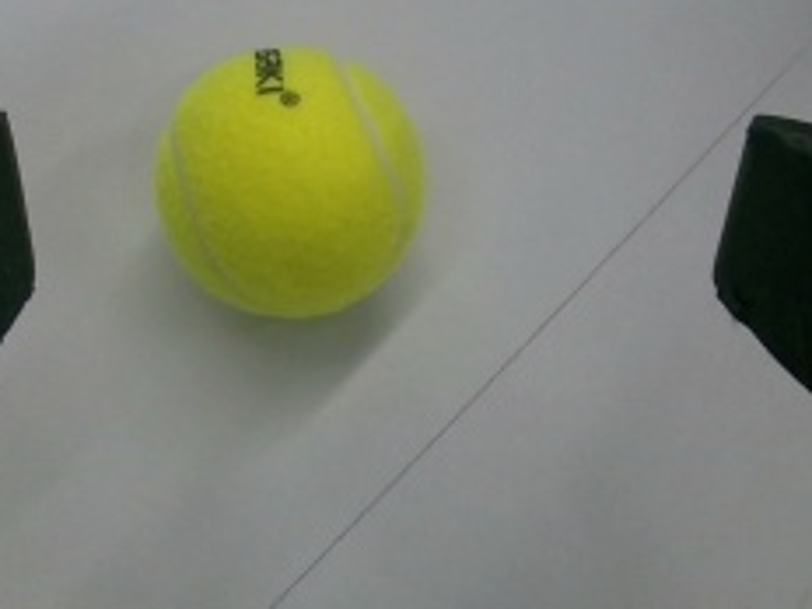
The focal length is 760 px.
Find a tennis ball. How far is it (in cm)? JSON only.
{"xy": [292, 183], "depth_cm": 15.9}
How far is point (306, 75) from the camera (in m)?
0.168
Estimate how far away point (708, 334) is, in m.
0.223
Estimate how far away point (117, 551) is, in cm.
17.7
